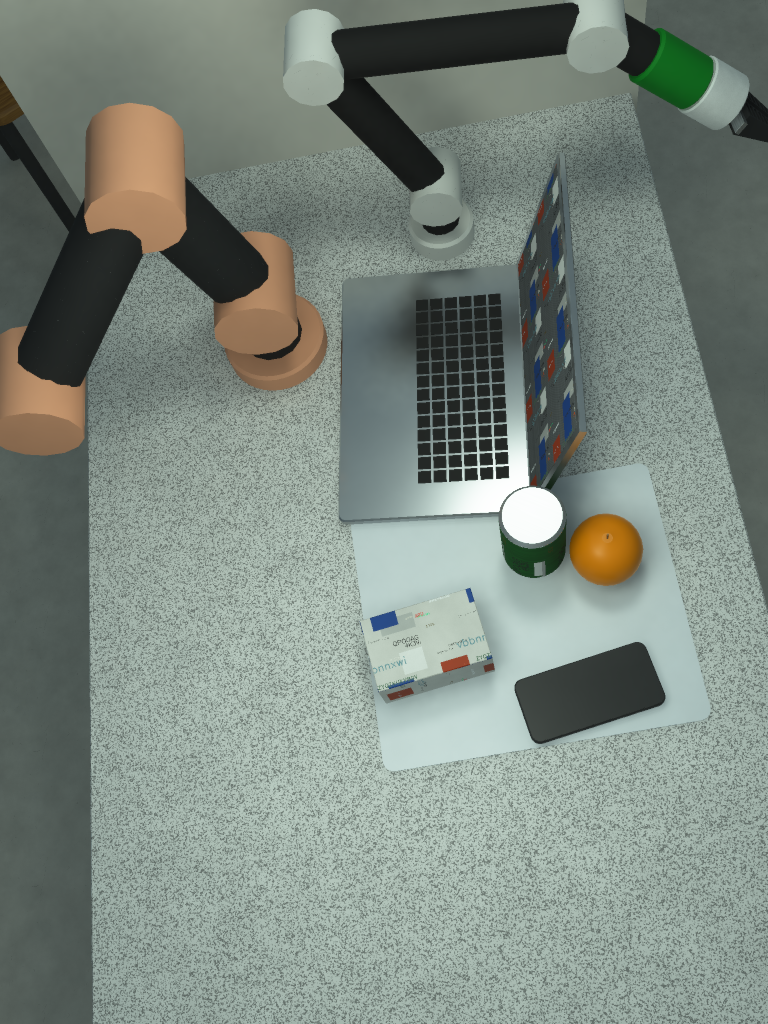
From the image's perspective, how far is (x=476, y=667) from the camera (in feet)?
3.952

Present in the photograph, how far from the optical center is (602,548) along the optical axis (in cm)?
120.0

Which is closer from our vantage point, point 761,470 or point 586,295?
point 586,295

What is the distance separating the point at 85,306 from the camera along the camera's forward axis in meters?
1.148

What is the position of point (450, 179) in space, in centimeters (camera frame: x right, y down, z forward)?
(8.3, -41.5, 135.7)

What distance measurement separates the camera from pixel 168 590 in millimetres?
1342

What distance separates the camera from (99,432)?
1442 millimetres

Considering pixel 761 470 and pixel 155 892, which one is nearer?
pixel 155 892

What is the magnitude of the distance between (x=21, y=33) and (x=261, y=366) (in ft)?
1.608

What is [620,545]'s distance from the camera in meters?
1.199

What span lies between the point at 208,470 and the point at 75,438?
215 mm

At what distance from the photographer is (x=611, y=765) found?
1.186 metres

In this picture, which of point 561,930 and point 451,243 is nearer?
point 561,930

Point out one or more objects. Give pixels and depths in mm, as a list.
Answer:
- can (533, 531): 1182 mm
- phone (589, 692): 1209 mm

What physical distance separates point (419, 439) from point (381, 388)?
0.090m

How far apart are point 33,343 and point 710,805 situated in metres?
0.878

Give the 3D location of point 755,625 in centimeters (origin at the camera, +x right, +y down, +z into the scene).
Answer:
(41.8, 12.8, 122.1)

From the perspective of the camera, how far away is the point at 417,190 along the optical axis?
4.450 ft
